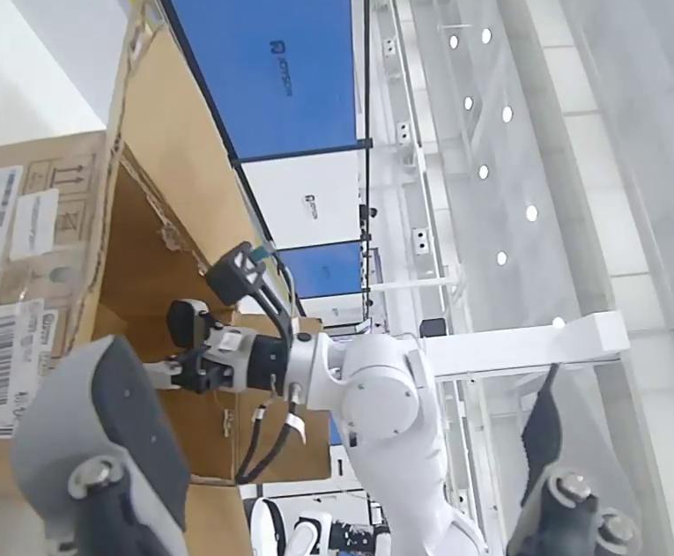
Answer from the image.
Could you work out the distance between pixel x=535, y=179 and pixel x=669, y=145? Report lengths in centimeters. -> Best guess: 152 centimeters.
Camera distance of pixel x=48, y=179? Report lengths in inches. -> It's roughly 12 inches from the lens.
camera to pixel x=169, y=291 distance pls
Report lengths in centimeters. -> Close to 53 centimeters.
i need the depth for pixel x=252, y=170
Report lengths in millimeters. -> I'd say 3455 millimeters.
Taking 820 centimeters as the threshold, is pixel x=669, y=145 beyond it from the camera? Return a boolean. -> false
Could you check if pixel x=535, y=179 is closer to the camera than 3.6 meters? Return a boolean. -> false
